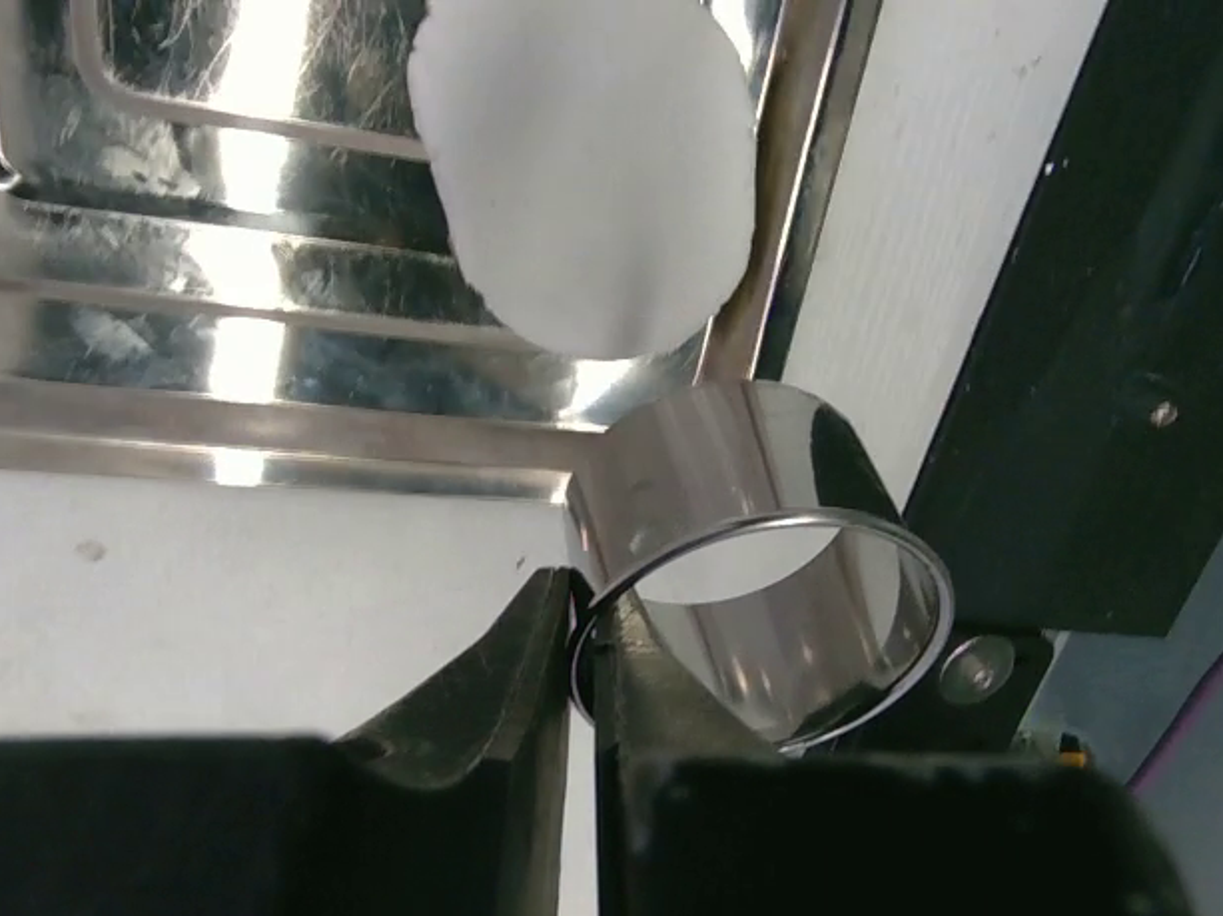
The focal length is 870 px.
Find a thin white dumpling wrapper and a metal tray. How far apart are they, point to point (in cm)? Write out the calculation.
Thin white dumpling wrapper: at (575, 94), depth ~ 20.6 cm
Metal tray: at (118, 278), depth ~ 20.4 cm
Gap across the image ~ 11.7 cm
Depth gap = 20.6 - 20.4 = 0.2 cm
Distance = sqrt(gap across the image**2 + depth gap**2) = sqrt(11.7**2 + 0.2**2) = 11.7 cm
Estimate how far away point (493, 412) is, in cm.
23.9
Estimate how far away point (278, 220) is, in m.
0.21
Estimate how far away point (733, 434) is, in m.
0.13
